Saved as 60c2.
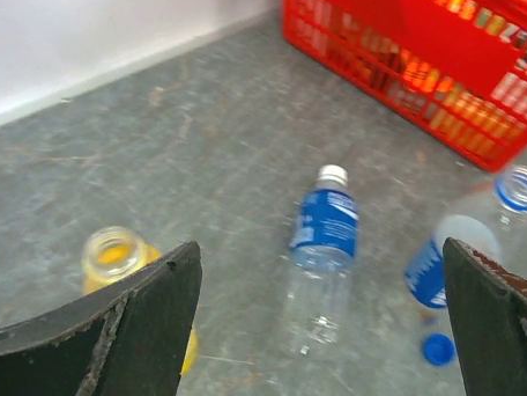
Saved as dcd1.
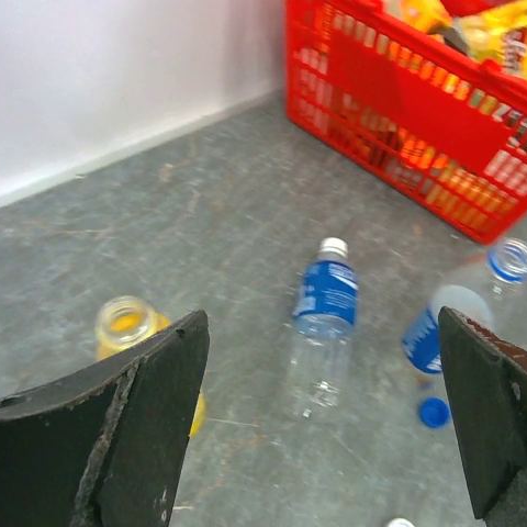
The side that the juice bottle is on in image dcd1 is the left.
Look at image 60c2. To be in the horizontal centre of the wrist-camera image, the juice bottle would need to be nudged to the right.
